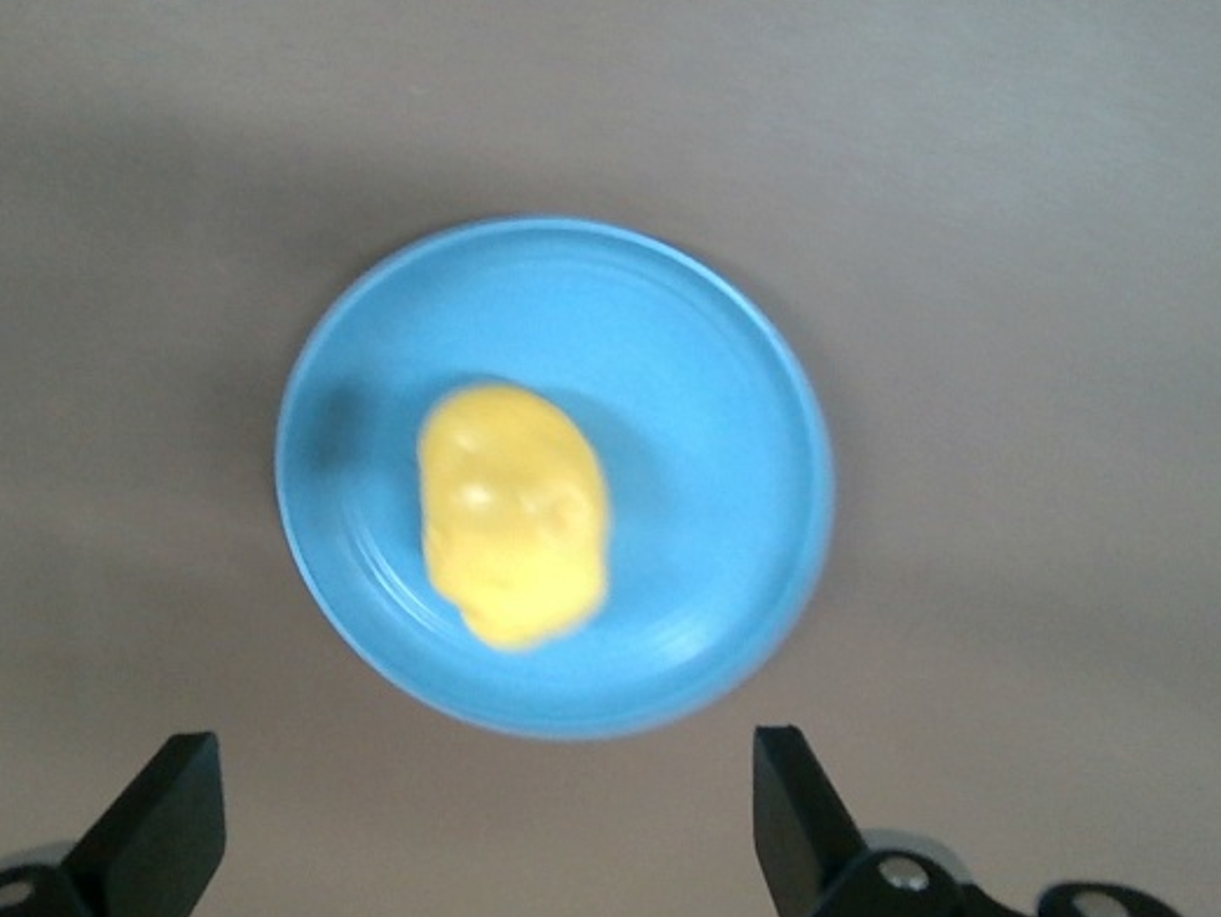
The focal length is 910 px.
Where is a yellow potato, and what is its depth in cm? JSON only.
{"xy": [513, 480], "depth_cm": 29.2}
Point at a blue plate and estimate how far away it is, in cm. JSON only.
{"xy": [695, 405], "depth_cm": 32.2}
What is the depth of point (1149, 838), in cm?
36.4
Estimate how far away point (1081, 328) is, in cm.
31.0
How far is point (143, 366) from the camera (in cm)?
35.0
